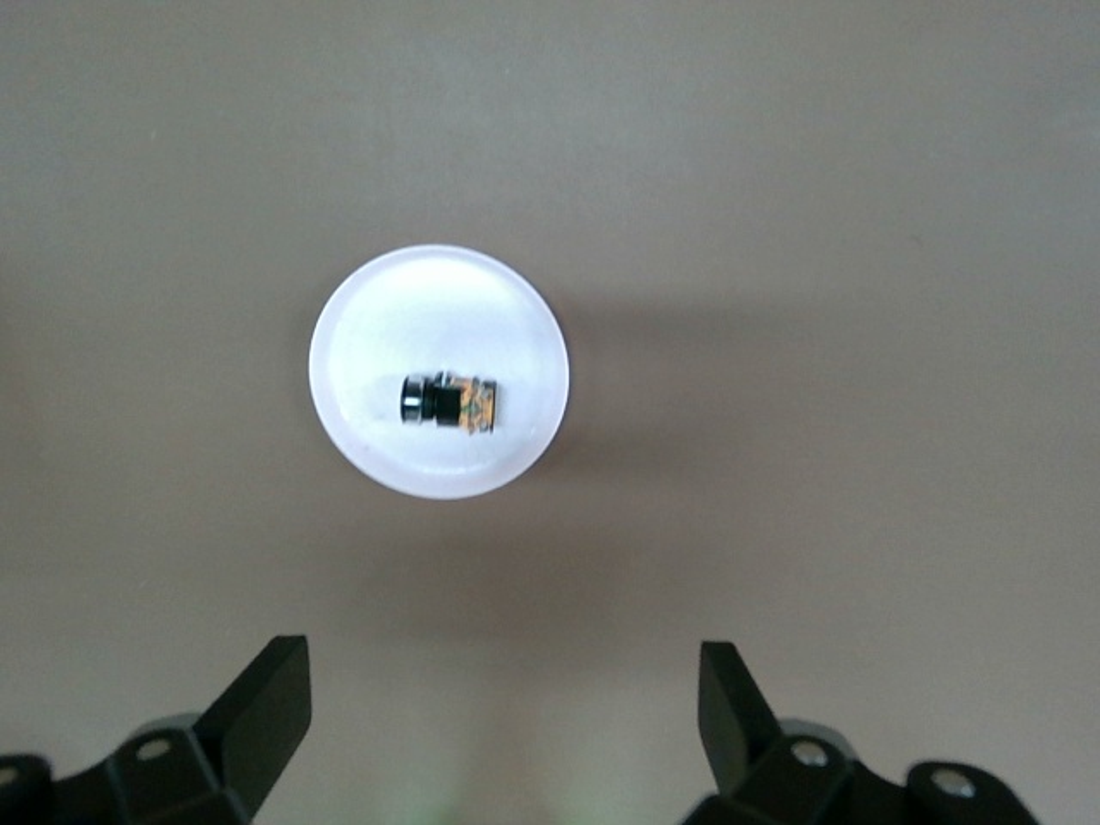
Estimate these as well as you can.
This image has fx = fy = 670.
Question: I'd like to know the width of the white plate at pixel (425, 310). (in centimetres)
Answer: 18.5 centimetres

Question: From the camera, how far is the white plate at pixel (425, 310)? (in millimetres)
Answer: 477 millimetres

